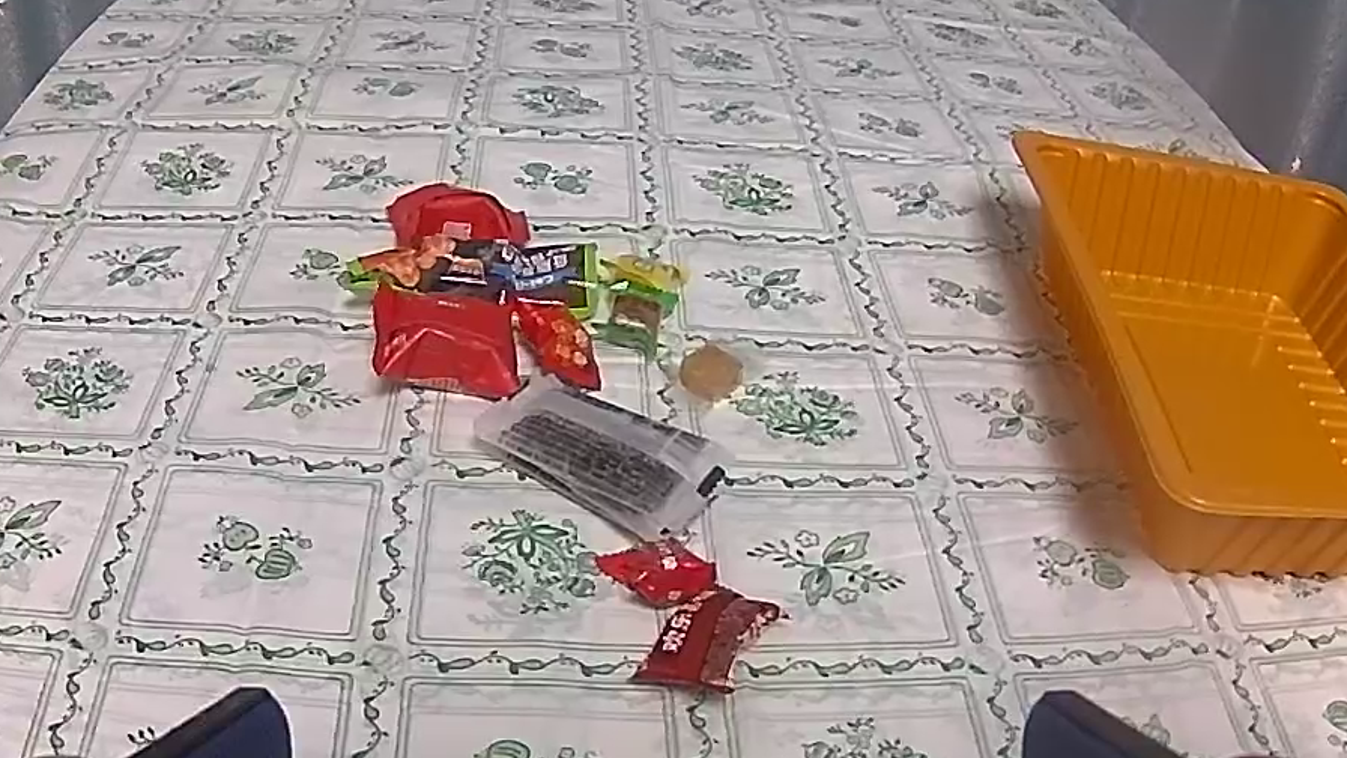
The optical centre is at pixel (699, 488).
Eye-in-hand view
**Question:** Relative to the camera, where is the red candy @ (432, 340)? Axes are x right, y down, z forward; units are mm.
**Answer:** -87, -33, 430

